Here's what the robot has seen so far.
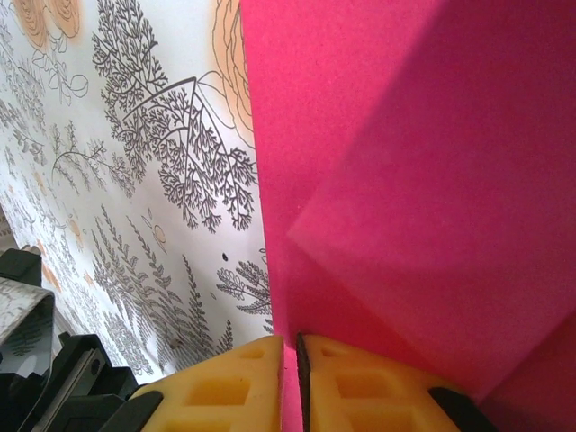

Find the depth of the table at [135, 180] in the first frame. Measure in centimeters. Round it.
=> 13
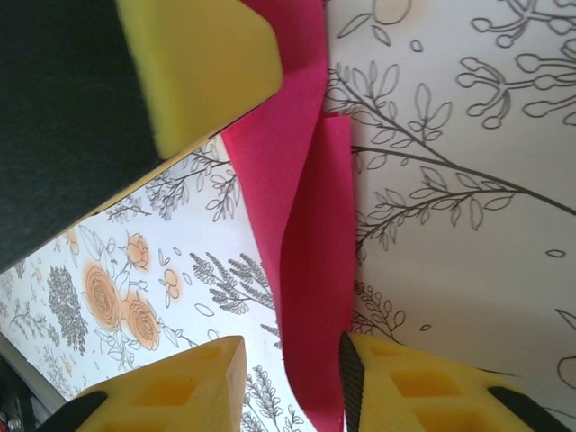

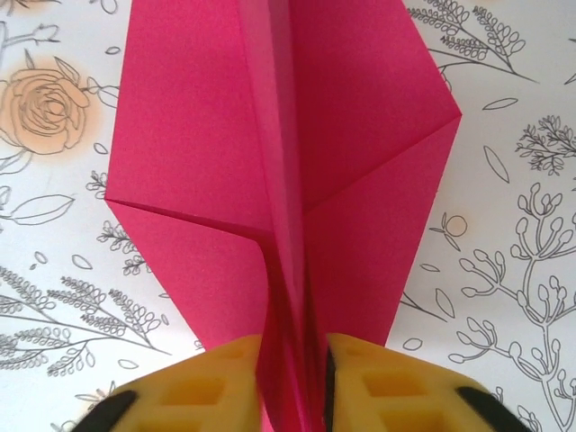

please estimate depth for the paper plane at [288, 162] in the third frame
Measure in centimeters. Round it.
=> 10
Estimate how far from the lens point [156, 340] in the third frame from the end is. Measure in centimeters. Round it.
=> 19
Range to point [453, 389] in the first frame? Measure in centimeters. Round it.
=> 6
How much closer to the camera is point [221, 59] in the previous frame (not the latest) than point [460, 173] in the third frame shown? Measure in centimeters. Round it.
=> 5
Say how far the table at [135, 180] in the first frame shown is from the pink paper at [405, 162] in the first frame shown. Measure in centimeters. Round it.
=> 11
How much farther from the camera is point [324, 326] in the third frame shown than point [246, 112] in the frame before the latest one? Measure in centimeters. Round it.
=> 4
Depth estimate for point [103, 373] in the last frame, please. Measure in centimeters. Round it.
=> 12
